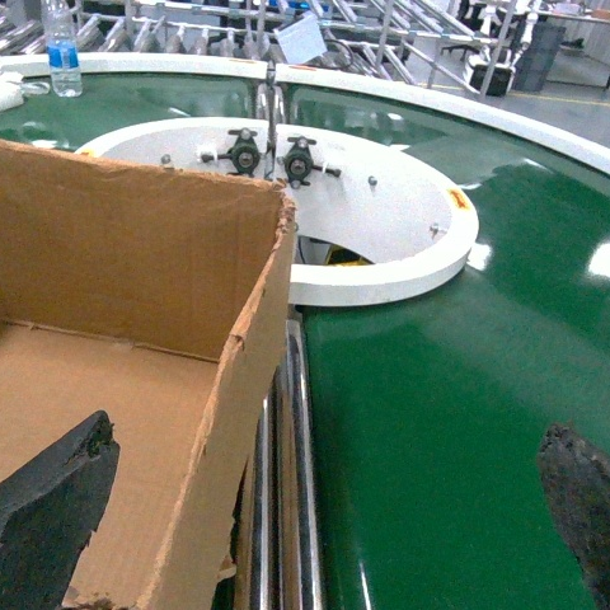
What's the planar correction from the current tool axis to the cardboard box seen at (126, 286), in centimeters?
Left 15.9 cm, down 14.4 cm
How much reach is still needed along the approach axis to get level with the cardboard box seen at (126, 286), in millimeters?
345 mm
